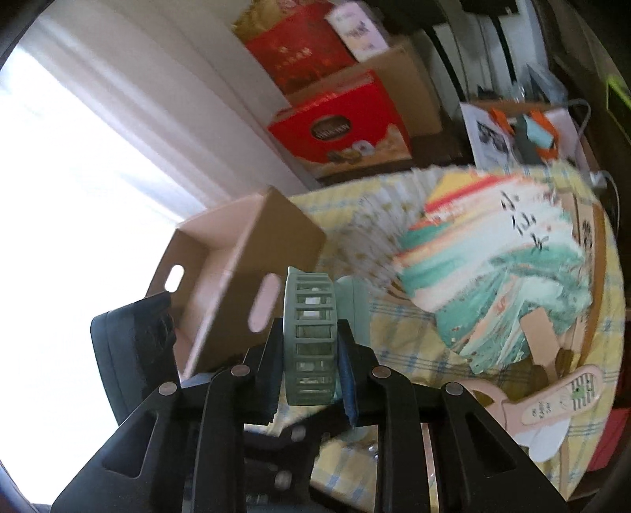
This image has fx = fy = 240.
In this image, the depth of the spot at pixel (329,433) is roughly 9.5 cm.
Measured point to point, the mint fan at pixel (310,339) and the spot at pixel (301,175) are 66.4 cm apart.
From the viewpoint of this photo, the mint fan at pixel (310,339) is 9.9 cm away.
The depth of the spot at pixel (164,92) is 32.8 cm.
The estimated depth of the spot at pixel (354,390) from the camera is 6.9 cm.
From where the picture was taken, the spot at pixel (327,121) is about 52.7 cm away.
